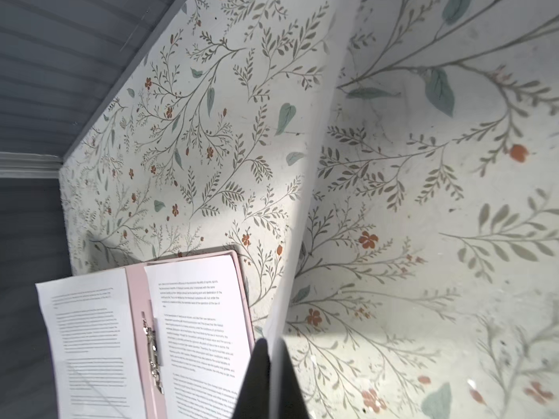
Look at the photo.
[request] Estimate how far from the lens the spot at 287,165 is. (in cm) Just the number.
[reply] 26.6
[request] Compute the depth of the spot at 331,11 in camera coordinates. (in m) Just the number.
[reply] 0.227
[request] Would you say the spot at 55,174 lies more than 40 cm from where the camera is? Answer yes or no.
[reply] yes
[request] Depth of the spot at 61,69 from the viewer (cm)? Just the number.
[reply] 45.3
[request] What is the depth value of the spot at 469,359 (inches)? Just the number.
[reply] 7.4
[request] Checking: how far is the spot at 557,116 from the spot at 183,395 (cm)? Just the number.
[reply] 49.2
